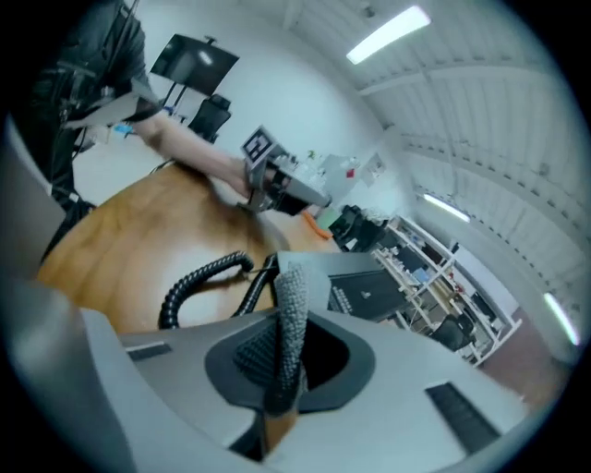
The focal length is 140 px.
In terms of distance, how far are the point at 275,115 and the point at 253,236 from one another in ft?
8.15

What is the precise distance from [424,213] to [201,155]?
4.71m

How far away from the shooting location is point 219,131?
1781 millimetres

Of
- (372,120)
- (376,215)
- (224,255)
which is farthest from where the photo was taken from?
(372,120)

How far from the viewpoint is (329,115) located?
190.7cm

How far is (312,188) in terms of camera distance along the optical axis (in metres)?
0.23

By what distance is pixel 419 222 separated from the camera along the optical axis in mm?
3238

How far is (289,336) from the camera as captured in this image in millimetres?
78

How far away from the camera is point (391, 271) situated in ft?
7.63

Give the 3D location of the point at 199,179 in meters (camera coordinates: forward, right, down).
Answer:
(0.242, -0.198, -0.114)

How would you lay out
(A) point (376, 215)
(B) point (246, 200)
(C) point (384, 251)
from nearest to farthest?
(B) point (246, 200) → (A) point (376, 215) → (C) point (384, 251)

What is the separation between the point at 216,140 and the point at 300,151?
4.638 feet

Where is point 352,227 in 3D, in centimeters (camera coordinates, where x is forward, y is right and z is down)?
(197.8, 83.4, -11.4)

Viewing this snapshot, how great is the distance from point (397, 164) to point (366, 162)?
2.912ft

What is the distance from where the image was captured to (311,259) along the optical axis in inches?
7.53

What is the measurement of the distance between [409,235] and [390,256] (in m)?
1.05

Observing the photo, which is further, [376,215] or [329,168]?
[329,168]

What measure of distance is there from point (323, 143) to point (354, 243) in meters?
1.76

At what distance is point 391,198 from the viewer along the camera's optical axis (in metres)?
2.96

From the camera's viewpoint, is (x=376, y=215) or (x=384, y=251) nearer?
(x=376, y=215)

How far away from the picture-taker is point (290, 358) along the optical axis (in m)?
0.07

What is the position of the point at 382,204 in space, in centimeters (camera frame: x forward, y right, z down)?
(300.9, 209.0, -74.1)
